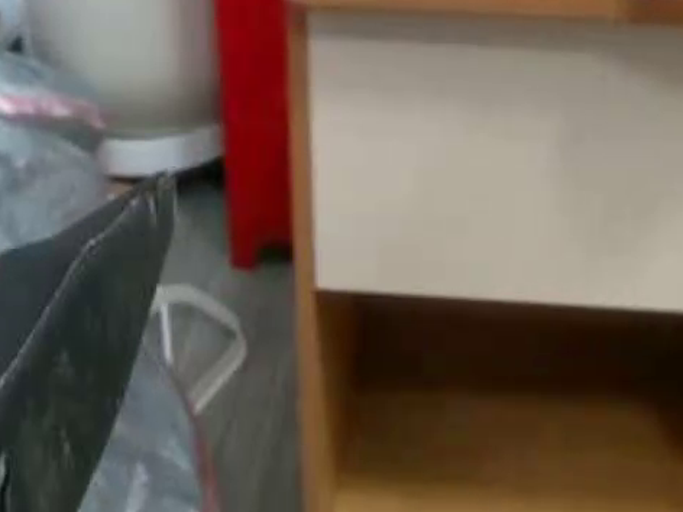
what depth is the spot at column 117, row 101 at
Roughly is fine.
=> 1047 millimetres.
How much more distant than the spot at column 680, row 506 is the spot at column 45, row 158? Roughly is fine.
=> 218 millimetres.
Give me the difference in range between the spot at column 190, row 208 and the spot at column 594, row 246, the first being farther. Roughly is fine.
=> 688 millimetres.
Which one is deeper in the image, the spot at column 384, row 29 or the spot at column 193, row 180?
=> The spot at column 193, row 180.
